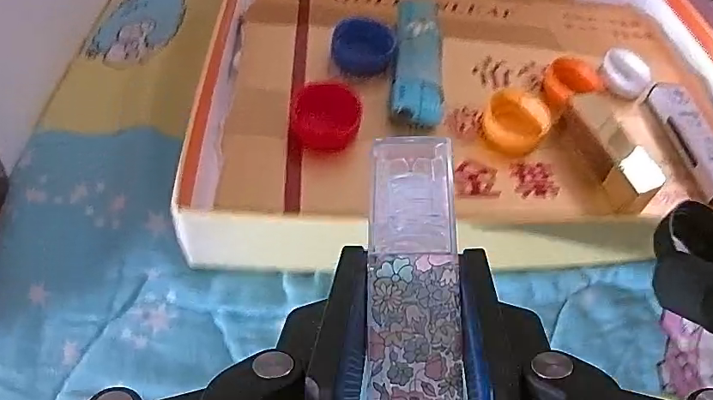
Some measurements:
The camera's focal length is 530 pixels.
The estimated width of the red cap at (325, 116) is three centimetres.
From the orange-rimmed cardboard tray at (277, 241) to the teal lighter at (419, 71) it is eleven centimetres.
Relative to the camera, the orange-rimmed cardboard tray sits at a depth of sixteen centimetres.
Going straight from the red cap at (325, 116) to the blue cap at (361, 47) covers five centimetres.
